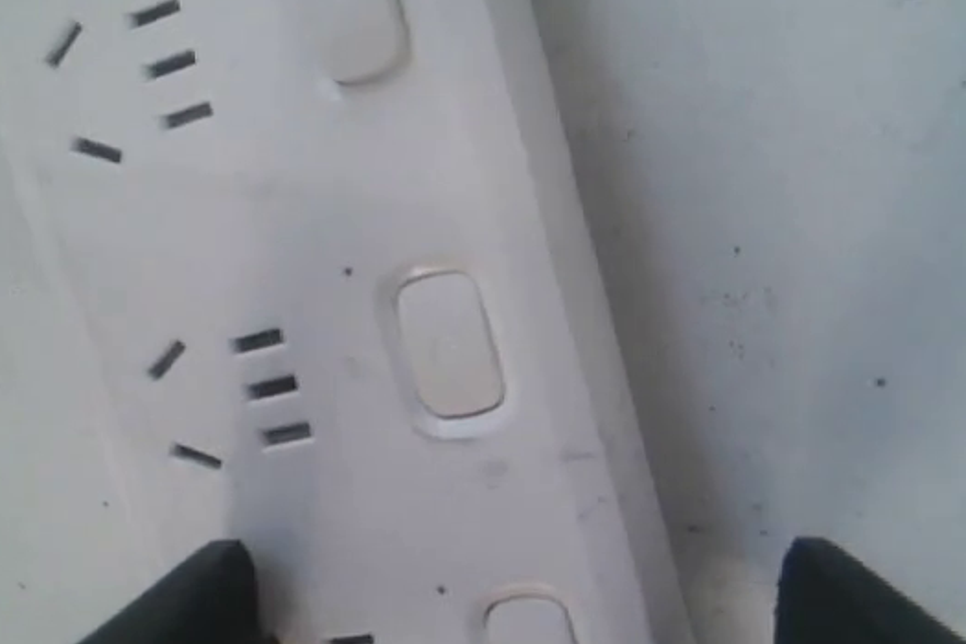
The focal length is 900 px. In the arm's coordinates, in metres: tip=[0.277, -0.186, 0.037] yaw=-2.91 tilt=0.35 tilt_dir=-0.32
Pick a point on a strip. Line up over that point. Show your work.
Strip: pixel (346, 497)
Spot straight below the gripper: (518, 605)
Error right in the image ≈ -0.021 m
Error up in the image ≈ 0.014 m
Image right, in the arm's axes = (cos(yaw), sin(yaw)) = (cos(-2.91), sin(-2.91)) = (-0.973, -0.230)
Image up, in the arm's axes = (-sin(yaw), cos(yaw)) = (0.230, -0.973)
Move = error right × image right + error up × image up = -0.021 × (-0.973, -0.230) + 0.014 × (0.230, -0.973) = (0.024, -0.009) m
New position = tip + move = (0.277, -0.186) + (0.024, -0.009) = (0.301, -0.195) m
Distance to move = √(0.024² + (-0.009)²) = 0.026 m
Lined up to begin with (within 0.02 m)? 0.026 ≥ 0.02, so no
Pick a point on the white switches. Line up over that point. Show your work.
White switches: pixel (449, 345)
Spot straight below the gripper: (518, 605)
Error right in the image ≈ -0.007 m
Error up in the image ≈ 0.035 m
Image right, in the arm's axes = (cos(yaw), sin(yaw)) = (cos(-2.91), sin(-2.91)) = (-0.973, -0.230)
Image up, in the arm's axes = (-sin(yaw), cos(yaw)) = (0.230, -0.973)
Move = error right × image right + error up × image up = -0.007 × (-0.973, -0.230) + 0.035 × (0.230, -0.973) = (0.015, -0.032) m
New position = tip + move = (0.277, -0.186) + (0.015, -0.032) = (0.292, -0.218) m
Distance to move = √(0.015² + (-0.032)²) = 0.035 m
Lined up to begin with (within 0.02 m)? 0.035 ≥ 0.02, so no
